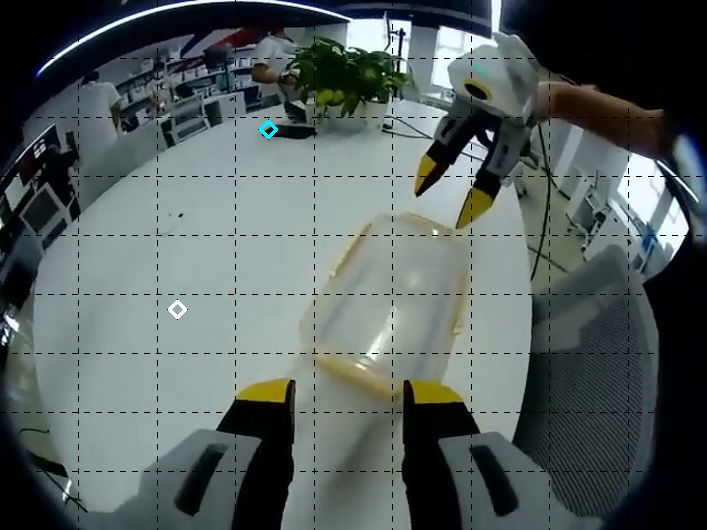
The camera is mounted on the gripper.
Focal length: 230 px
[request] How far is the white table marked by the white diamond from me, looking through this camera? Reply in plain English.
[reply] Measured from the camera, the white table marked by the white diamond is 22.3 centimetres away.
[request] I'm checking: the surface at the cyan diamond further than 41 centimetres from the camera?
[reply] yes
